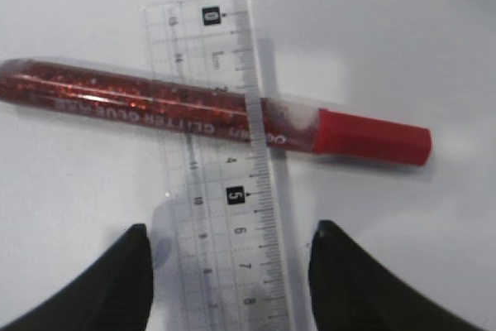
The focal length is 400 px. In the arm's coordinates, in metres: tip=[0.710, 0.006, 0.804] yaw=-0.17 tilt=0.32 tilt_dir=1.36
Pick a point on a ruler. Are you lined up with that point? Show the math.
Ruler: at (234, 319)
Going straight down, the gripper lands at: (228, 232)
Gap right in the picture: about 0.001 m
Gap up in the picture: about -0.024 m
Picture right, in the arm's axes = (cos(yaw), sin(yaw)) = (cos(-0.17), sin(-0.17)) = (0.986, -0.169)
Picture up, in the arm's axes = (-sin(yaw), cos(yaw)) = (0.169, 0.986)
Move = gap right * picture right + gap up * picture up = 0.001 * (0.986, -0.169) + (-0.024) * (0.169, 0.986) = (-0.003, -0.024) m
Goal = tip + move = (0.710, 0.006) + (-0.003, -0.024) = (0.707, -0.018) m
Length of the move = sqrt((-0.003)^2 + (-0.024)^2) = 0.024 m
Lined up (within 0.02 m)? 0.024 >= 0.02, so no
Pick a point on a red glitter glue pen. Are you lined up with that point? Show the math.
Red glitter glue pen: at (296, 127)
Going straight down, the gripper lands at: (228, 232)
Gap right in the picture: about 0.020 m
Gap up in the picture: about 0.032 m
Picture right, in the arm's axes = (cos(yaw), sin(yaw)) = (cos(-0.17), sin(-0.17)) = (0.986, -0.169)
Picture up, in the arm's axes = (-sin(yaw), cos(yaw)) = (0.169, 0.986)
Move = gap right * picture right + gap up * picture up = 0.020 * (0.986, -0.169) + 0.032 * (0.169, 0.986) = (0.025, 0.028) m
Goal = tip + move = (0.710, 0.006) + (0.025, 0.028) = (0.735, 0.034) m
Length of the move = sqrt(0.025^2 + 0.028^2) = 0.038 m
Lined up (within 0.02 m)? 0.038 >= 0.02, so no
